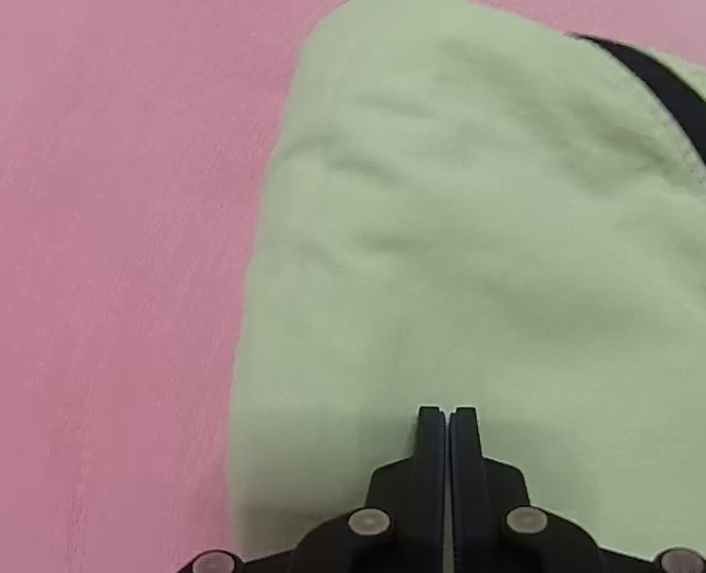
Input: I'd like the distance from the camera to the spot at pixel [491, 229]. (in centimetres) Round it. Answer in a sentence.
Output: The spot at pixel [491, 229] is at a depth of 14 cm.
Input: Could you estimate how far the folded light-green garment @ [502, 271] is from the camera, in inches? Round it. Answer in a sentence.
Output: The z-distance from the camera to the folded light-green garment @ [502, 271] is 5 in.
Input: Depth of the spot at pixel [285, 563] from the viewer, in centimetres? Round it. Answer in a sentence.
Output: The camera is separated from the spot at pixel [285, 563] by 7 cm.
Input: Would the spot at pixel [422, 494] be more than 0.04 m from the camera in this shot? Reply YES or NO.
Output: YES.
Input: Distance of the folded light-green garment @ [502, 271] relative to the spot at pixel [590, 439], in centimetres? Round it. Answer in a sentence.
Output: The spot at pixel [590, 439] and the folded light-green garment @ [502, 271] are 5 cm apart.
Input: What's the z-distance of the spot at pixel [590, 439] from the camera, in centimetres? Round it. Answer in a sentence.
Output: The distance from the camera to the spot at pixel [590, 439] is 13 cm.
